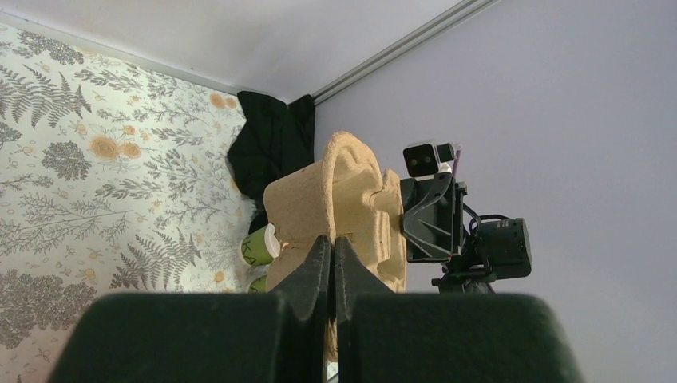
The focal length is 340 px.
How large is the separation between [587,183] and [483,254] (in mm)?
417

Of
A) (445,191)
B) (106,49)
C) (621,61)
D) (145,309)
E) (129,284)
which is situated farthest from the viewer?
(621,61)

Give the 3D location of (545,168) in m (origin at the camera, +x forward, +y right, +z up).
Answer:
(0.719, 0.434, 0.056)

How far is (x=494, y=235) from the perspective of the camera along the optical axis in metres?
0.416

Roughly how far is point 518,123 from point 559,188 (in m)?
0.163

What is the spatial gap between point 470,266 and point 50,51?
0.706 m

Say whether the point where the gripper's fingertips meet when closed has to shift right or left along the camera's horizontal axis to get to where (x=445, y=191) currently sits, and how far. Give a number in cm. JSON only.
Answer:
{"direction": "right", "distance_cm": 11.8}

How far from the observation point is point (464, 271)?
1.457 feet

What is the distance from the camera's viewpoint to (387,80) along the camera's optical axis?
912 millimetres

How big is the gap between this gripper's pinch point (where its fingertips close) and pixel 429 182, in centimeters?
28.6

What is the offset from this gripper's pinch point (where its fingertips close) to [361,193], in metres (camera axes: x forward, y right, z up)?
(0.031, 0.013, 0.020)

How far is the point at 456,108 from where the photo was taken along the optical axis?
81.8 centimetres

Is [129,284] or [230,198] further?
[230,198]

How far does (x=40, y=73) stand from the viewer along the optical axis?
0.510 m

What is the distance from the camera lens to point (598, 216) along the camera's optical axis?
26.31 inches

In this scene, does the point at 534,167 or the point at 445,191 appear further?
the point at 534,167

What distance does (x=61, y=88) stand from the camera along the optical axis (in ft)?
1.726

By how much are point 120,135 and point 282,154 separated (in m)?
0.351

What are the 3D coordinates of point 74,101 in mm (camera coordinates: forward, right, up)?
(536, -419, 148)

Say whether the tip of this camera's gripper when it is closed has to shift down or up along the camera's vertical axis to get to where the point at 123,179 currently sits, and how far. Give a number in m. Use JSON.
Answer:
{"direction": "up", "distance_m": 0.044}

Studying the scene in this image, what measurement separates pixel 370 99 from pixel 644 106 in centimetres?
58.2

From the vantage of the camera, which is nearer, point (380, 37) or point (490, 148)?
point (490, 148)

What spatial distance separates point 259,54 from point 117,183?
40.7cm

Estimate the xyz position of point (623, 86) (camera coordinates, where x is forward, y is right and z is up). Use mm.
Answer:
(645, 539, 207)

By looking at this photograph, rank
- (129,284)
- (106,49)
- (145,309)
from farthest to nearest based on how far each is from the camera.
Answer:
(106,49) → (129,284) → (145,309)

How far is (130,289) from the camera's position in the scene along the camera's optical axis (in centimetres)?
51.4

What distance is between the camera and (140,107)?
62.5 centimetres
